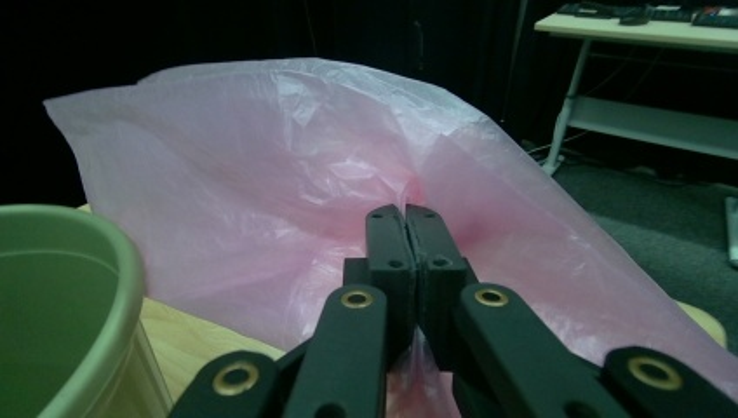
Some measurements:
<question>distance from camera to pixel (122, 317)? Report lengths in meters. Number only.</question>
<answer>0.16</answer>
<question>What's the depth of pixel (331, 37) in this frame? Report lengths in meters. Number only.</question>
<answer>1.57</answer>
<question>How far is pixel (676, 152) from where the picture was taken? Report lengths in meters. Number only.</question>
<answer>1.77</answer>
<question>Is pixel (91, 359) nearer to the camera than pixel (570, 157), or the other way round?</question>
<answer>pixel (91, 359)</answer>
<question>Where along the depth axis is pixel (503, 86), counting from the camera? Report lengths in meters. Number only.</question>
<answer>2.04</answer>
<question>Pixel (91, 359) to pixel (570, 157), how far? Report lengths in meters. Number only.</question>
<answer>2.23</answer>
